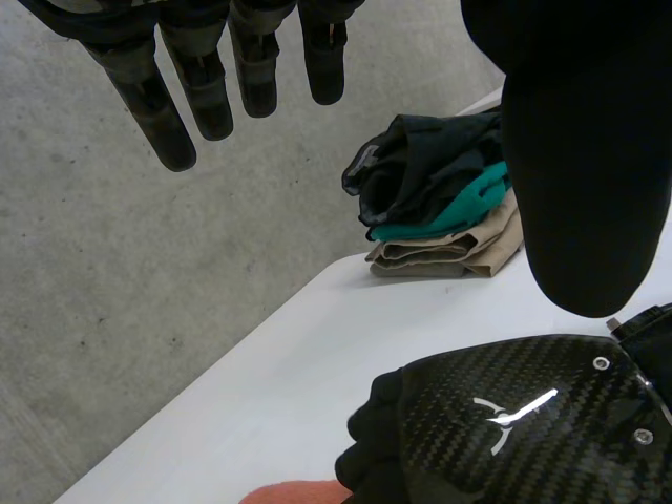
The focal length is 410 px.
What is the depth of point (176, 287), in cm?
69.5
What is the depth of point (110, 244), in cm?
62.6
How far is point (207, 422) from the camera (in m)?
0.534
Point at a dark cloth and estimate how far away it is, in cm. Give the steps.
Pixel: (406, 173)
Edge pixels: (345, 172), (484, 167)
Span in pixels = sqrt((484 - 345)^2 + (172 - 167)^2) = 139 px
Actual span ≈ 20.2 cm
Depth = focal length * actual span / span in pixels = 410 * 20.2 / 139 = 59.6 cm
